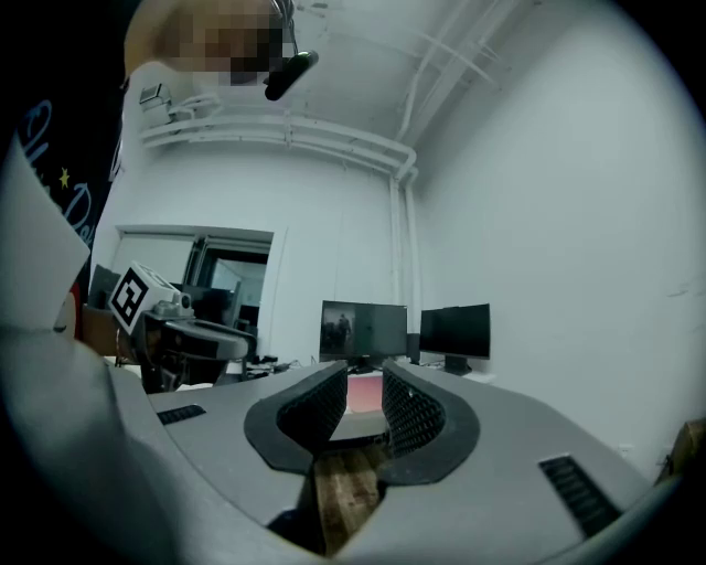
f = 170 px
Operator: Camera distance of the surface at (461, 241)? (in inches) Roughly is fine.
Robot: 51 inches
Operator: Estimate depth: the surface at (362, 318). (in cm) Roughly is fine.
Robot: 113 centimeters
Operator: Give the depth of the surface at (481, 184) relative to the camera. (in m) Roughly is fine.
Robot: 1.10 meters
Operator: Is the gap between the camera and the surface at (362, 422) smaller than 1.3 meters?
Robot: Yes
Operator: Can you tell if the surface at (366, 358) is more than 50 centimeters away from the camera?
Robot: Yes
